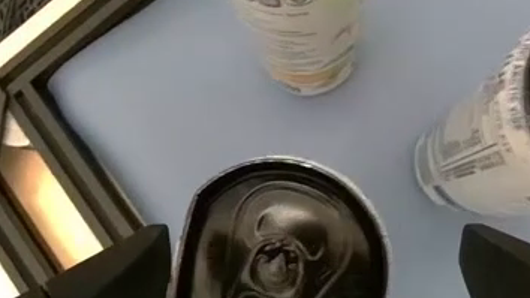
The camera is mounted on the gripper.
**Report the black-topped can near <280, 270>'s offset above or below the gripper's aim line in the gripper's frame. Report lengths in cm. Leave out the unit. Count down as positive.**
+0.5

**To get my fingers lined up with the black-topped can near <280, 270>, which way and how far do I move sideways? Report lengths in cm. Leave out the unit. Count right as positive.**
-0.8

